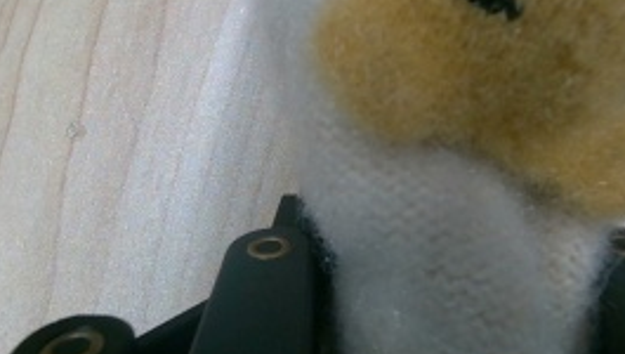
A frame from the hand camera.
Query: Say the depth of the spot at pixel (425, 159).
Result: Roughly 0.066 m
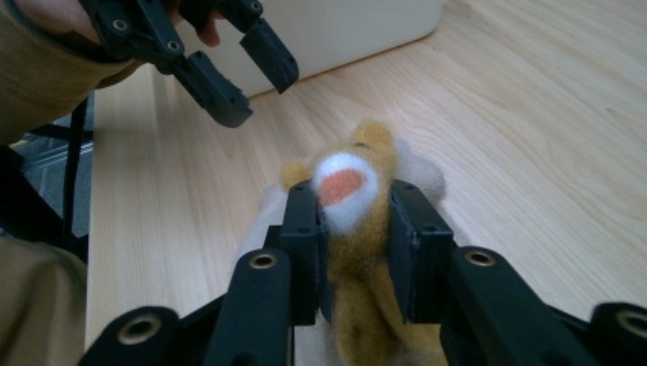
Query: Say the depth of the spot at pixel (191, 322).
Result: Roughly 0.061 m
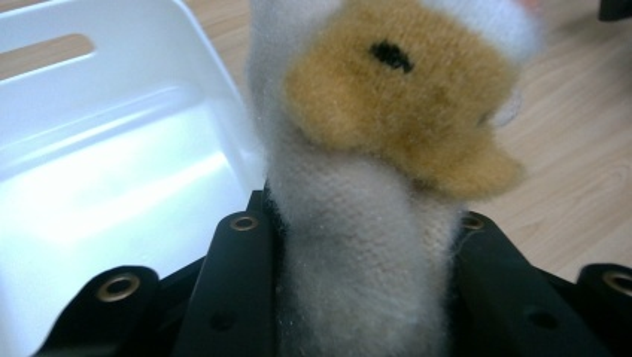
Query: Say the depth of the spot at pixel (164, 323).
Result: Roughly 0.063 m
